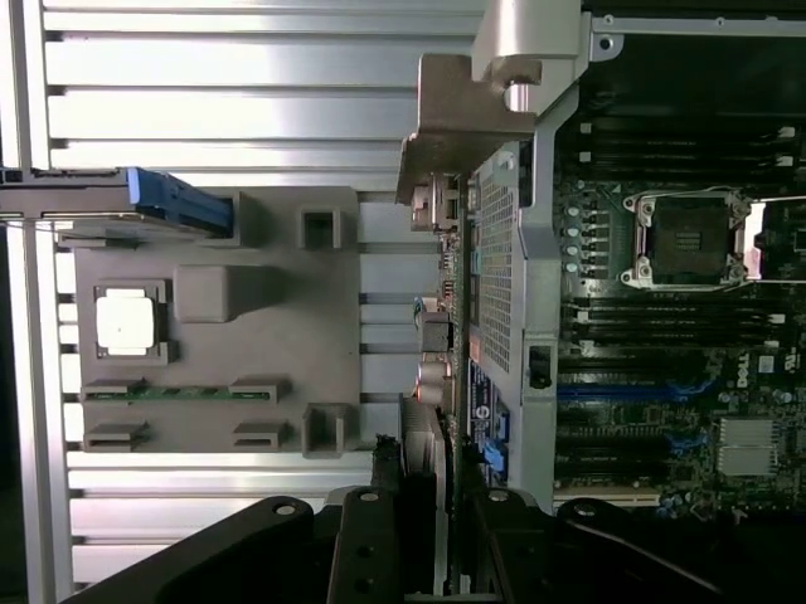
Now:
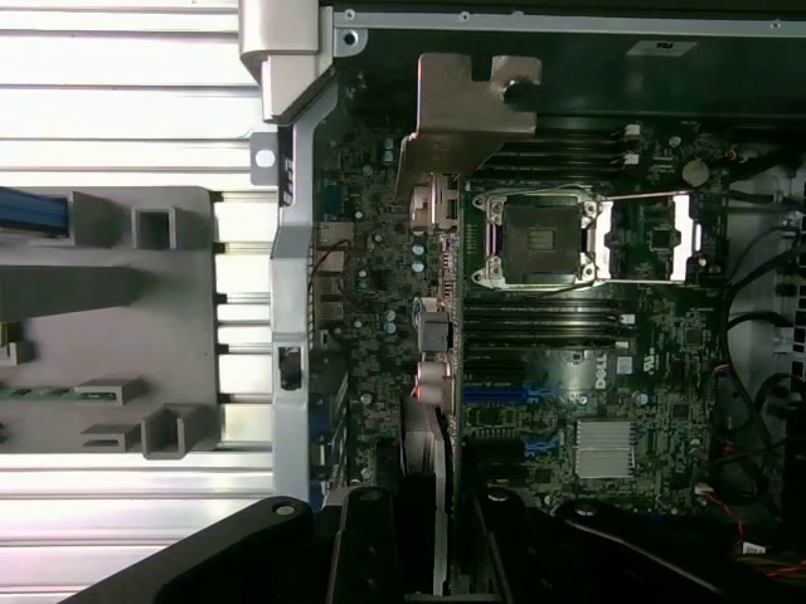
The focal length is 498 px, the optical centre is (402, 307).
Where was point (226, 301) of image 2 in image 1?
[366, 301]
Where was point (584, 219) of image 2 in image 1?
[732, 220]
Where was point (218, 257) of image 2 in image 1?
[362, 257]
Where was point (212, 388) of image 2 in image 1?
[355, 387]
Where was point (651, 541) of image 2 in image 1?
on the gripper
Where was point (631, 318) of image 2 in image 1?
[781, 318]
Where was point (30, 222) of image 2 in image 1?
[210, 221]
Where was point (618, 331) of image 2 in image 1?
[763, 330]
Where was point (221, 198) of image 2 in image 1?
[365, 198]
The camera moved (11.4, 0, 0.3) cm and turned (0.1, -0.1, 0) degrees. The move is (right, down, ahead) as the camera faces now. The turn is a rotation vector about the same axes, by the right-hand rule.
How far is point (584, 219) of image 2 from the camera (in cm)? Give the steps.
Same point in image 1: (732, 220)
Lens distortion: small
Corrected for the turn = (732, 220) rotated by (-0.1, 0.1, 0) degrees = (733, 221)
Shift in x = 733 - 584 = 149 px
Pixels from centre = 733 - 402 = 331 px
Depth = (focal length * move right - pixels from centre * move ahead) / shift = (498 * 11.4 - 331 * 0.3) / 149 = (5677.2 - 99.3) / 149 = 5577.9 / 149 = 37.4 cm
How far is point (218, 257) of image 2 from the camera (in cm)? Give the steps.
Same point in image 1: (362, 257)
Lens distortion: small
Corrected for the turn = (362, 257) rotated by (-0.1, 0.1, 0) degrees = (363, 258)
Shift in x = 363 - 218 = 145 px
Pixels from centre = 363 - 402 = -39 px
Depth = (focal length * move right - pixels from centre * move ahead) / shift = (498 * 11.4 - (-39) * 0.3) / 145 = (5677.2 - (-11.7)) / 145 = 5688.9 / 145 = 39.2 cm
